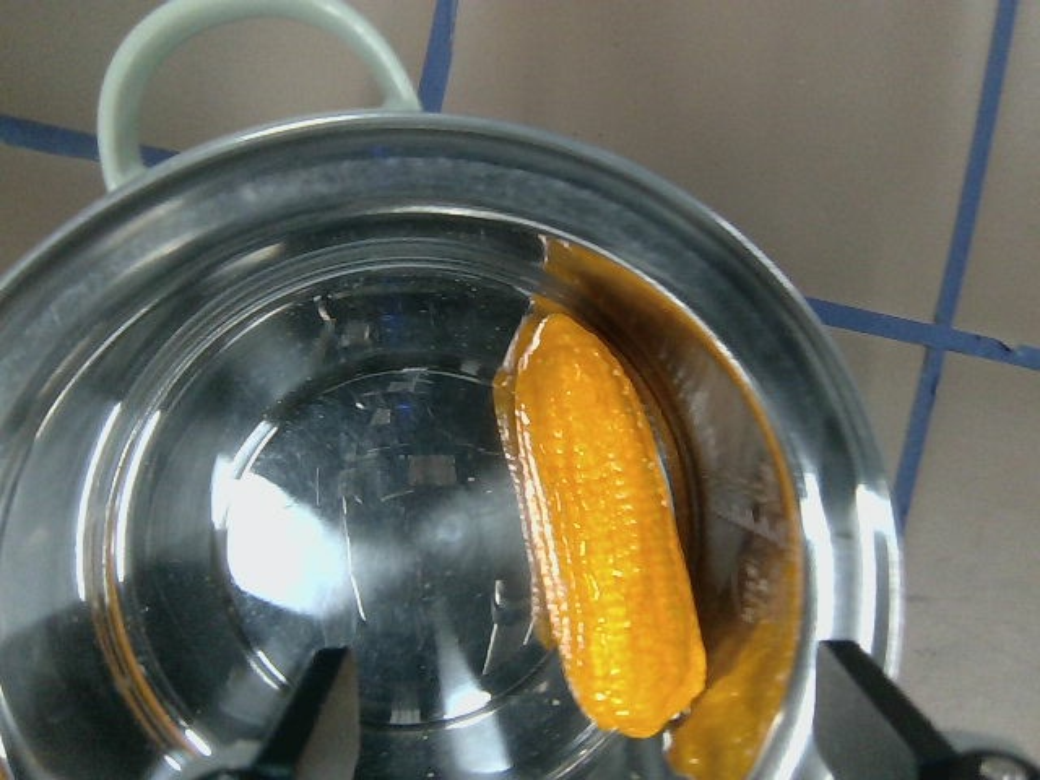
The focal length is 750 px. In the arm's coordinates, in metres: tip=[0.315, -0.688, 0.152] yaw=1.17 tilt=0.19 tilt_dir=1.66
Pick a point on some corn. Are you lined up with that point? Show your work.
Corn: at (611, 592)
Where the gripper would land: (505, 548)
Gap right in the image ≈ 0.024 m
Gap up in the image ≈ -0.003 m
Image right, in the arm's axes = (cos(yaw), sin(yaw)) = (cos(1.17), sin(1.17)) = (0.390, 0.921)
Image up, in the arm's axes = (-sin(yaw), cos(yaw)) = (-0.921, 0.390)
Move = gap right × image right + gap up × image up = 0.024 × (0.390, 0.921) + (-0.003) × (-0.921, 0.390) = (0.012, 0.021) m
New position = tip + move = (0.315, -0.688) + (0.012, 0.021) = (0.327, -0.667) m
Distance to move = √(0.012² + 0.021²) = 0.024 m
Lined up (within 0.02 m)? 0.024 ≥ 0.02, so no
